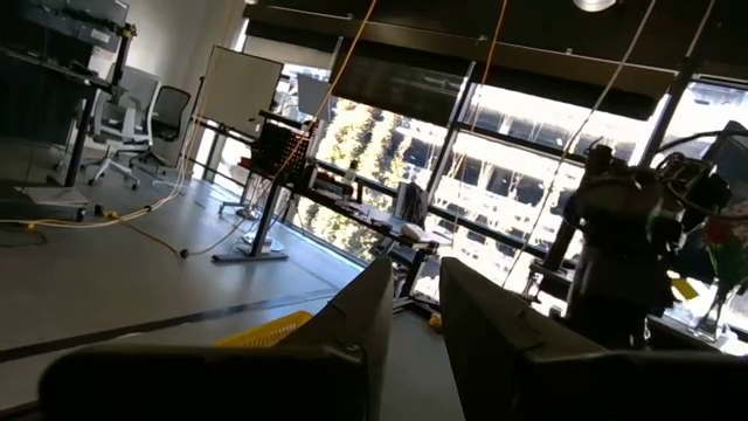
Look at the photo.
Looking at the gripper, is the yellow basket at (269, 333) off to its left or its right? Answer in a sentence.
The side of the gripper that the yellow basket is on is the left.
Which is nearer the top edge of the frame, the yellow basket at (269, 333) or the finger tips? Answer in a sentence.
The finger tips are nearer the top of the frame than the yellow basket at (269, 333).
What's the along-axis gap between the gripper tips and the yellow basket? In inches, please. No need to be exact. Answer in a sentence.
The along-axis distance from the fingertips to the yellow basket works out to 10 inches.
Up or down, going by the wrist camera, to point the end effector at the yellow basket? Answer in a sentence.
In this camera frame, the fingers aim at the yellow basket once they move down.
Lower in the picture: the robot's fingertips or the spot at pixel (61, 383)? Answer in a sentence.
The spot at pixel (61, 383) is lower in the picture.
